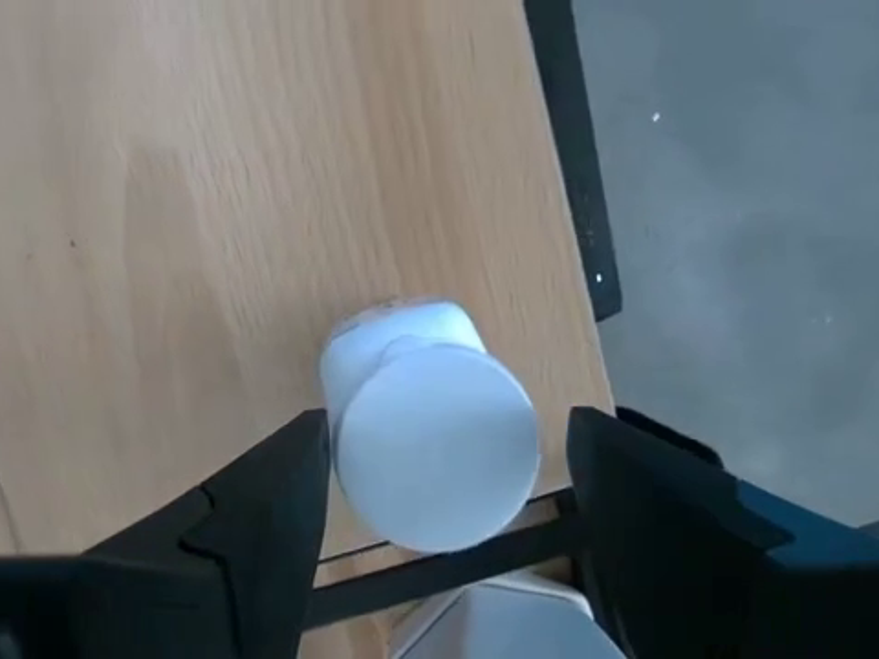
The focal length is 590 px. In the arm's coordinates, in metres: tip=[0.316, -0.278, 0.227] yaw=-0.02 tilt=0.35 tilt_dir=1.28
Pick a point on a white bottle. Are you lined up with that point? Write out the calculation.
White bottle: at (427, 431)
Going straight down, the gripper lands at: (459, 429)
Error right in the image: about -0.006 m
Error up in the image: about 0.001 m
Image right, in the arm's axes = (cos(yaw), sin(yaw)) = (cos(-0.02), sin(-0.02)) = (1.000, -0.020)
Image up, in the arm's axes = (-sin(yaw), cos(yaw)) = (0.020, 1.000)
Move = error right * image right + error up * image up = -0.006 * (1.000, -0.020) + 0.001 * (0.020, 1.000) = (-0.006, 0.001) m
New position = tip + move = (0.316, -0.278) + (-0.006, 0.001) = (0.310, -0.277) m
Length of the move = sqrt((-0.006)^2 + 0.001^2) = 0.006 m
Lined up (within 0.02 m)? 0.006 < 0.02, so yes
